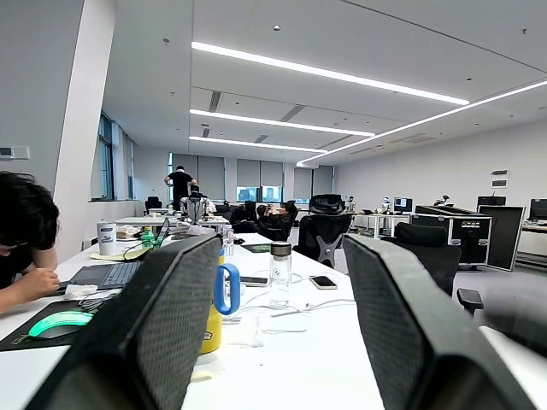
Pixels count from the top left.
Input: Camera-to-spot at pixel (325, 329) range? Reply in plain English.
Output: It's 24.2 inches away.
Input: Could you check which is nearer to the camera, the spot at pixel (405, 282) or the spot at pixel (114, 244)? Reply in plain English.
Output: The spot at pixel (405, 282) sits closer.
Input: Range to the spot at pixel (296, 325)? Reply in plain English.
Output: 25.0 inches, roughly.
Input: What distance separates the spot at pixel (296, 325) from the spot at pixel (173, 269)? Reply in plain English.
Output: About 24.5 inches.
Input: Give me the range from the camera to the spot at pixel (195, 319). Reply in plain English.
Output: About 3.0 inches from the camera.
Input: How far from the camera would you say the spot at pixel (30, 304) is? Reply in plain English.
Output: 28.0 inches, roughly.
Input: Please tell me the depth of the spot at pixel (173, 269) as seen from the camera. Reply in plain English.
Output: It's roughly 2.6 inches from the lens.
